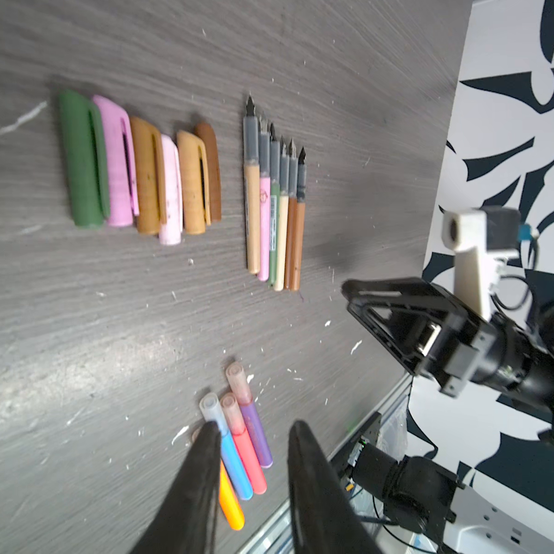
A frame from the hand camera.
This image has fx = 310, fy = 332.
Measured at the fingertips, my distance to the mauve-pink pen cap at pixel (117, 122) is 147 millimetres.
Measured at the fingertips, my distance to the tan pen at pixel (249, 128) is 191 millimetres.
Measured at the fingertips, my distance to the brown pen at pixel (301, 166) is 226 millimetres.
